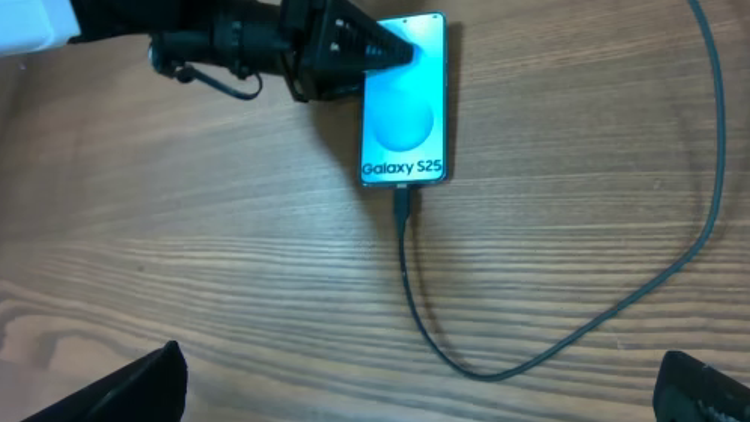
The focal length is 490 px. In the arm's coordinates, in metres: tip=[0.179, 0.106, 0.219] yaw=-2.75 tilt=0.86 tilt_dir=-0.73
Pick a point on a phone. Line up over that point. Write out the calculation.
Phone: pixel (405, 106)
Spot straight below the gripper: (595, 362)
Gap right in the image ≈ -0.123 m
Gap up in the image ≈ 0.192 m
Image right, in the arm's axes = (cos(yaw), sin(yaw)) = (cos(-2.75), sin(-2.75)) = (-0.924, -0.382)
Image up, in the arm's axes = (-sin(yaw), cos(yaw)) = (0.382, -0.924)
Move = gap right · image right + gap up · image up = -0.123 · (-0.924, -0.382) + 0.192 · (0.382, -0.924) = (0.187, -0.130) m
Goal = tip + move = (0.179, 0.106) + (0.187, -0.130) = (0.366, -0.024) m
Length of the move = √(0.187² + (-0.130)²) = 0.228 m
Lined up already (within 0.02 m)? 0.228 ≥ 0.02, so no
